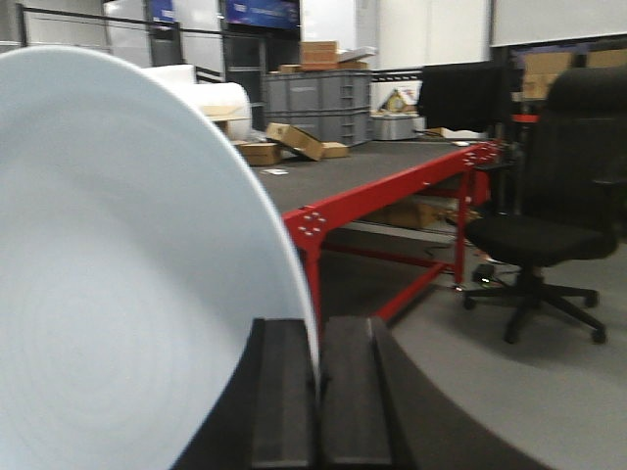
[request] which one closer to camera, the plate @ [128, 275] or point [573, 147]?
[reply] The plate @ [128, 275]
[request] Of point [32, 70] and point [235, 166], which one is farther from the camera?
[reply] Point [32, 70]
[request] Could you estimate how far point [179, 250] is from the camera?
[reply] Approx. 15.9 centimeters
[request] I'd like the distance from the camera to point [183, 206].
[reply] Approx. 15.5 centimeters
